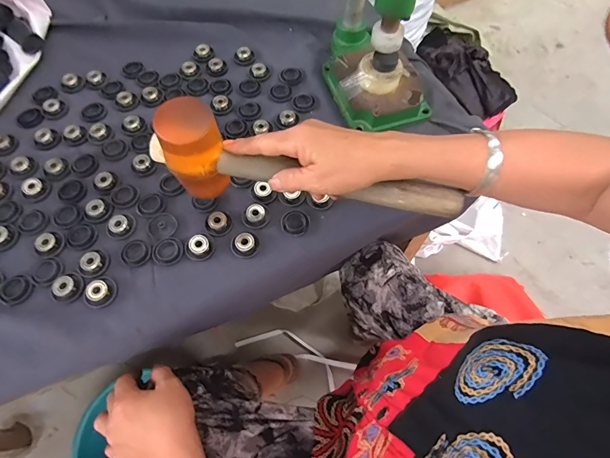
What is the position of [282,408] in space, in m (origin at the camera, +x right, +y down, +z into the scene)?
(-0.029, 0.229, 0.449)

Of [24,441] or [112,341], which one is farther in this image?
[24,441]

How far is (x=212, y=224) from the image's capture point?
16.33 inches

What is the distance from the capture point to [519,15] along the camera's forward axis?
1365mm

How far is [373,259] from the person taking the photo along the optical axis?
494 mm

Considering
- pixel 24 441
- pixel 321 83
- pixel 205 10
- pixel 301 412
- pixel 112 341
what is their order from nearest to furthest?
pixel 112 341, pixel 301 412, pixel 321 83, pixel 205 10, pixel 24 441

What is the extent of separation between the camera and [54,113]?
50.7cm

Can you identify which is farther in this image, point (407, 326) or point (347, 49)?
point (347, 49)

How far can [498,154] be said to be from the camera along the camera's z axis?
0.30m

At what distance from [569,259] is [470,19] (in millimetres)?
989

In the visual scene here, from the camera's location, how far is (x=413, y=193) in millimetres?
337

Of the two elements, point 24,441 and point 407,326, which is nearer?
point 407,326

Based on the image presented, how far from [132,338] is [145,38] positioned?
18.39 inches

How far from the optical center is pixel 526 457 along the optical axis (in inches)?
7.95

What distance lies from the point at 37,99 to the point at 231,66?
0.28 metres

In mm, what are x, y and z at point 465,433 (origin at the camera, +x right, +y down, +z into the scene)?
(113, 145, 250)

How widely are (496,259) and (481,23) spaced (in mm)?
994

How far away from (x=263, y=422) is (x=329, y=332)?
0.43m

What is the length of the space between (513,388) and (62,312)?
429 mm

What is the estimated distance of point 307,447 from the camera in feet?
1.42

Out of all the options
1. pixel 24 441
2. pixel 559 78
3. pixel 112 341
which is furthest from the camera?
pixel 559 78

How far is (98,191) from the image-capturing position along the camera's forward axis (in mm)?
445

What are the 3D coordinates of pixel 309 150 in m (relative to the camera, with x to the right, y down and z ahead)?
(0.004, -0.067, 0.301)
